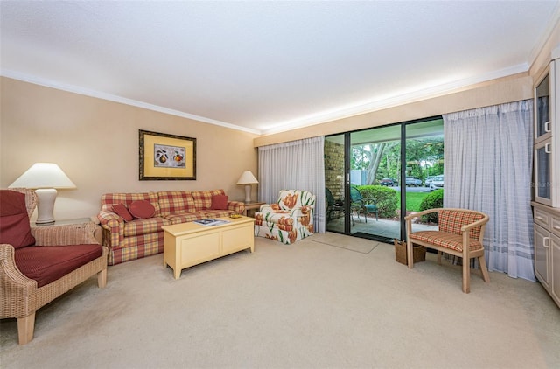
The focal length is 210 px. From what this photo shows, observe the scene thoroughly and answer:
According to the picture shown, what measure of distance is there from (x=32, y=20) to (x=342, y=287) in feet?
12.4

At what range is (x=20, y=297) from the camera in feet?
4.67

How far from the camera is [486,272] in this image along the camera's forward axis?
2.30 metres

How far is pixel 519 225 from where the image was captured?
2.40m

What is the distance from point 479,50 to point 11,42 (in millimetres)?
4876

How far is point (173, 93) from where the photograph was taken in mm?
3395

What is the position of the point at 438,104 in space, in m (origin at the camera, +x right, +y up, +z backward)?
(2.20, 1.11, -2.92)

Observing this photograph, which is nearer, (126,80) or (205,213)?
(126,80)

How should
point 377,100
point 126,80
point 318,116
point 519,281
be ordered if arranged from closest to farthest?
point 519,281 < point 126,80 < point 377,100 < point 318,116

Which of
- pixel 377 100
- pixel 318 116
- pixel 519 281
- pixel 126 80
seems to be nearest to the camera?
pixel 519 281

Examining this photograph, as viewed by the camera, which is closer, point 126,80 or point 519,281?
point 519,281

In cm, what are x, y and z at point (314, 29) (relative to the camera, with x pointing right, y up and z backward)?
(32, 143, -194)

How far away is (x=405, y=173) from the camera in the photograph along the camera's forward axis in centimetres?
338

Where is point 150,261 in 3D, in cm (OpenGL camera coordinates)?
(-177, -106, -289)

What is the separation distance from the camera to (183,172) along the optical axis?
14.3 feet

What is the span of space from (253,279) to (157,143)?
10.5 ft

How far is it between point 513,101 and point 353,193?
7.99 feet

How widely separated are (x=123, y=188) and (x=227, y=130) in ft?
8.09

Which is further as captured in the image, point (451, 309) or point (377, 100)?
point (377, 100)

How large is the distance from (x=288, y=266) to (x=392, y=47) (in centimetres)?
277

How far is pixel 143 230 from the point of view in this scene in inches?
120

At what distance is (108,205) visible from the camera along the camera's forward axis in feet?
10.8

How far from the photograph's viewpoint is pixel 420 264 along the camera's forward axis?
9.11 ft
